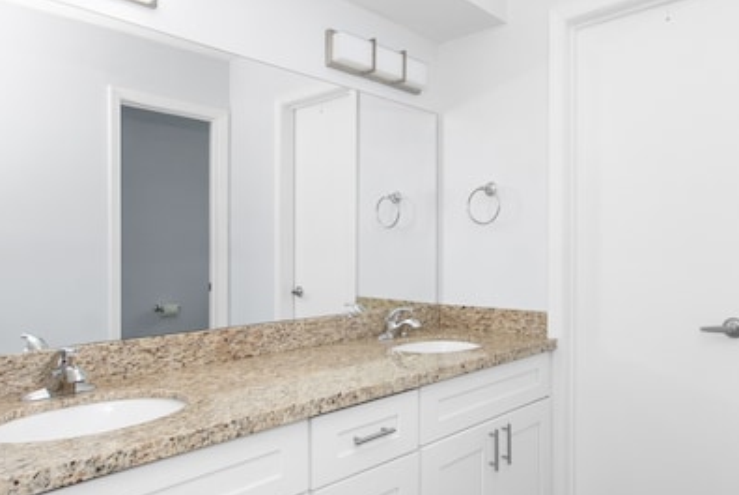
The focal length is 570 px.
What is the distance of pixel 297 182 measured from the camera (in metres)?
2.17

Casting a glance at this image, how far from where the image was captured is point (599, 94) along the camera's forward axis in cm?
219

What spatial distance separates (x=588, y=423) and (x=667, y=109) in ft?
4.09

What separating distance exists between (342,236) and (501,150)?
0.79m

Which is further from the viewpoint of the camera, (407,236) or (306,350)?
(407,236)

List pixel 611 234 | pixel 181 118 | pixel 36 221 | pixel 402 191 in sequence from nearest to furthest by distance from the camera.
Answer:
pixel 36 221
pixel 181 118
pixel 611 234
pixel 402 191

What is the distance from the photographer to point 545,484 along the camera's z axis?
2.21 meters

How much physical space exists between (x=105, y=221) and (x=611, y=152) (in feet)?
5.83

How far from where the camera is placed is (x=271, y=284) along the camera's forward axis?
206cm

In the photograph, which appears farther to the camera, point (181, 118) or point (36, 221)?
point (181, 118)

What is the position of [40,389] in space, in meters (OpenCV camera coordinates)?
(-0.82, 0.35, 1.49)

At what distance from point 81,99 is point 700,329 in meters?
2.07

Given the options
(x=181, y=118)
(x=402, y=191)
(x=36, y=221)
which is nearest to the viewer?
(x=36, y=221)

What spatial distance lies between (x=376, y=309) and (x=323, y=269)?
0.33 m

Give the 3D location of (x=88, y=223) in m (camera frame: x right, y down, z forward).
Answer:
(-0.76, -0.07, 1.62)

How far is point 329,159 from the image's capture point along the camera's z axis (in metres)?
2.27

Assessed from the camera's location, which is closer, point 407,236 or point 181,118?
point 181,118

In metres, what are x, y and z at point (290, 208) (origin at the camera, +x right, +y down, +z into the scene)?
(-0.29, -0.15, 2.14)

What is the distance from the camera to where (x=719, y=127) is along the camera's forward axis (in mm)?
1880

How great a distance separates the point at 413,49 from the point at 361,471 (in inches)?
72.6

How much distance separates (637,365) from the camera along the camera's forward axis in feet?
6.91

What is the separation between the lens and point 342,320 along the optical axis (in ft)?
7.54

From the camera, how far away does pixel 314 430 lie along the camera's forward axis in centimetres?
139
